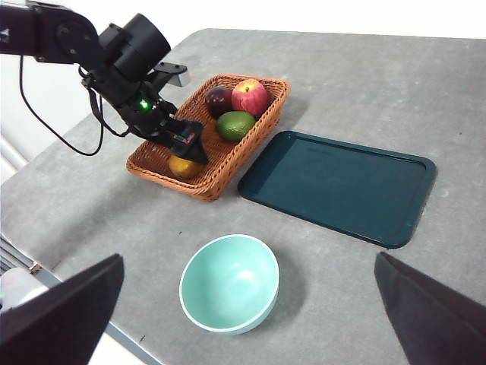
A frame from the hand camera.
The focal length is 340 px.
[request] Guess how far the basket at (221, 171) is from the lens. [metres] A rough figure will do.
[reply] 0.52 metres
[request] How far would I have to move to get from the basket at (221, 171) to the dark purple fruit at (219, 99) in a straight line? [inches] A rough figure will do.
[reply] 7 inches
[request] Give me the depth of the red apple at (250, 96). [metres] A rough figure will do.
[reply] 0.61 metres
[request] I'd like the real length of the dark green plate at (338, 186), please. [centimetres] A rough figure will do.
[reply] 27 centimetres
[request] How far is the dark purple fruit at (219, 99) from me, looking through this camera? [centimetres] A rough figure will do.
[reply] 64 centimetres
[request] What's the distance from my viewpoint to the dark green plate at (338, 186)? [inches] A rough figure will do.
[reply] 20 inches
